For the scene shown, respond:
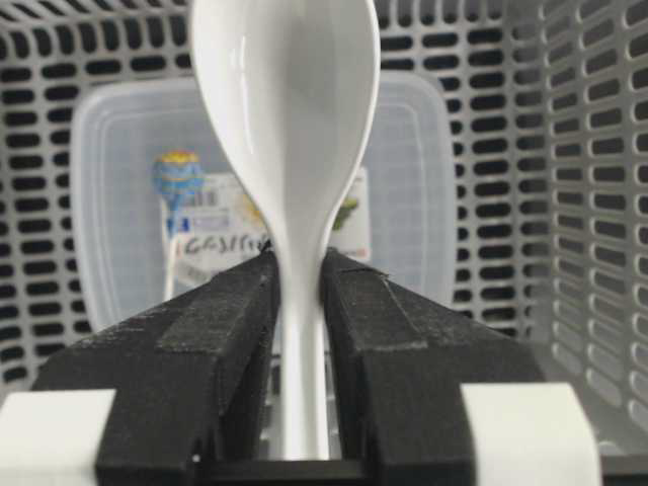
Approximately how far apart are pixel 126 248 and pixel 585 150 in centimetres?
26.8

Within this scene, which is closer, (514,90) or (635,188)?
(635,188)

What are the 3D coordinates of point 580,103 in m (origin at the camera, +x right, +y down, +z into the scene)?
(0.155, -0.078, 0.371)

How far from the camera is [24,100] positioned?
17.02 inches

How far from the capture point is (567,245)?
0.407 meters

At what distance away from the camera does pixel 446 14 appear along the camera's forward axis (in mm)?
425

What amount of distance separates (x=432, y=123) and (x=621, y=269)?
0.131 meters

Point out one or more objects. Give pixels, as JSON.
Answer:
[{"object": "glossy white chinese spoon", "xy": [287, 112]}]

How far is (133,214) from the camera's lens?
354mm

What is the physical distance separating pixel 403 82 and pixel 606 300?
0.555 feet

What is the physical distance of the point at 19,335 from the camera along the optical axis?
0.446 meters

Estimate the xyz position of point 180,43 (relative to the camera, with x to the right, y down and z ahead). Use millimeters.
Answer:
(-86, -128, 421)

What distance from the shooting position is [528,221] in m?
0.435

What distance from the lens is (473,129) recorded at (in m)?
0.433

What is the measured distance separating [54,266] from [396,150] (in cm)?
25.4

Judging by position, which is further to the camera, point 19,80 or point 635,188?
point 19,80

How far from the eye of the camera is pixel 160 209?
13.90 inches

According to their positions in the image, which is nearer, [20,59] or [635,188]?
[635,188]
